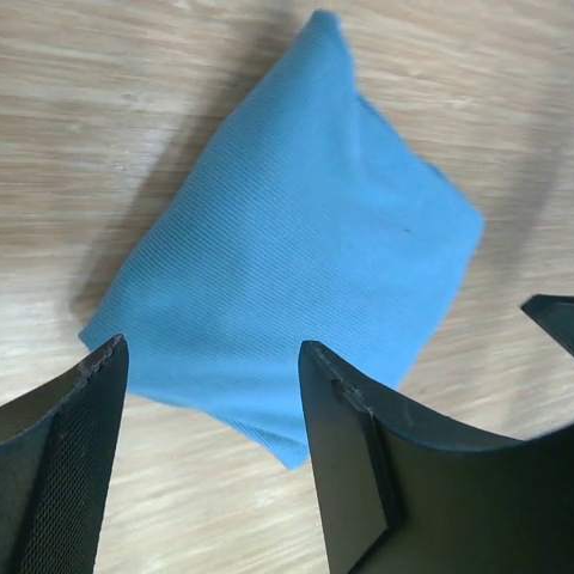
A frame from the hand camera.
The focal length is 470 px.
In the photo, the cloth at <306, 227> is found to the right of the gripper.
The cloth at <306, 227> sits 19 cm from the camera.
